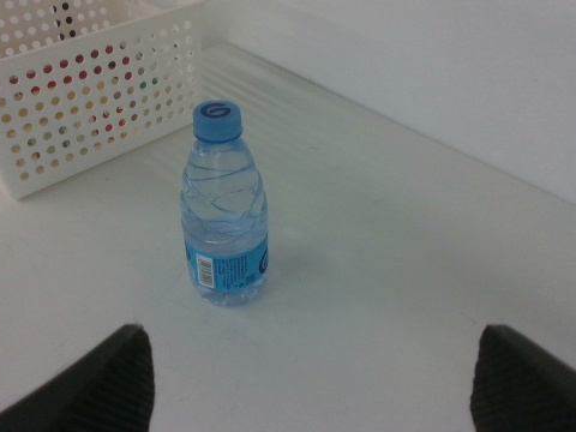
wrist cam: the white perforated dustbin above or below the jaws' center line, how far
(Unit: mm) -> Up: 12 mm
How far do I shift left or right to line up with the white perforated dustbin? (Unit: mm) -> Left: 210 mm
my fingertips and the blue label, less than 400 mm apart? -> Yes
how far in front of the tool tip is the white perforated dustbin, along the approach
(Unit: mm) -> 396 mm
